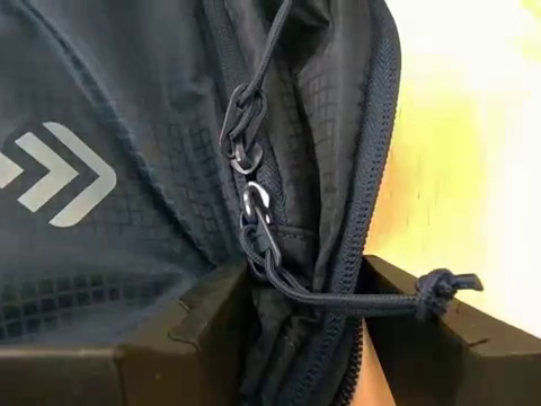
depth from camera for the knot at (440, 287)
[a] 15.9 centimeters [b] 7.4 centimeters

[b] 7.4 centimeters

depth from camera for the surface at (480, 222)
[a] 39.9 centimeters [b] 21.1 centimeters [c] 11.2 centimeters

[c] 11.2 centimeters

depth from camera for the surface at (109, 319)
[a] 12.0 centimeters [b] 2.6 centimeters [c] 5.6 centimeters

[a] 12.0 centimeters

